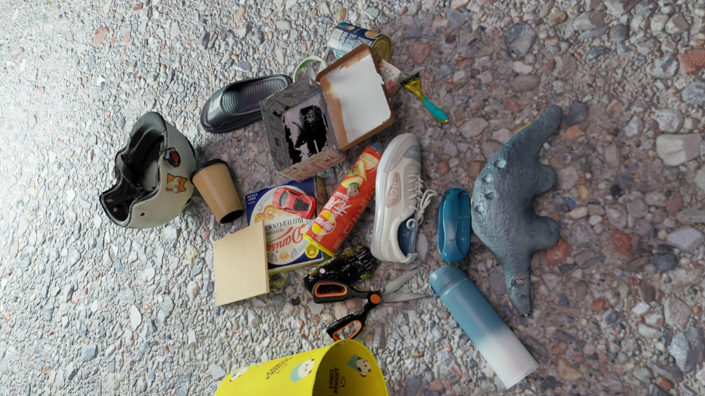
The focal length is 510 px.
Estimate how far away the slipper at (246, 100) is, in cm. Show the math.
Edges: (200, 120), (292, 81)
True size across the line of sight ≈ 23.1 cm
Size in the image = sqrt((292 - 200)^2 + (120 - 81)^2) = 100 px
Depth = focal length * true size / size in the image = 510 * 23.1 / 100 = 117.8 cm
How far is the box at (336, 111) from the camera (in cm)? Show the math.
Edges: (270, 150), (385, 84)
True size across the line of sight ≈ 25.9 cm
Size in the image = sqrt((385 - 270)^2 + (150 - 84)^2) = 133 px
Depth = focal length * true size / size in the image = 510 * 25.9 / 133 = 99.3 cm
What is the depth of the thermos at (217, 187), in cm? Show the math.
Edges: (203, 164), (239, 216)
True size across the line of sight ≈ 14.5 cm
Size in the image = sqrt((239 - 203)^2 + (216 - 164)^2) = 63 px
Depth = focal length * true size / size in the image = 510 * 14.5 / 63 = 117.4 cm
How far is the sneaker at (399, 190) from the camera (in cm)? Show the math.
Edges: (410, 133), (400, 262)
True size across the line of sight ≈ 23.6 cm
Size in the image = sqrt((410 - 400)^2 + (262 - 133)^2) = 129 px
Depth = focal length * true size / size in the image = 510 * 23.6 / 129 = 93.3 cm
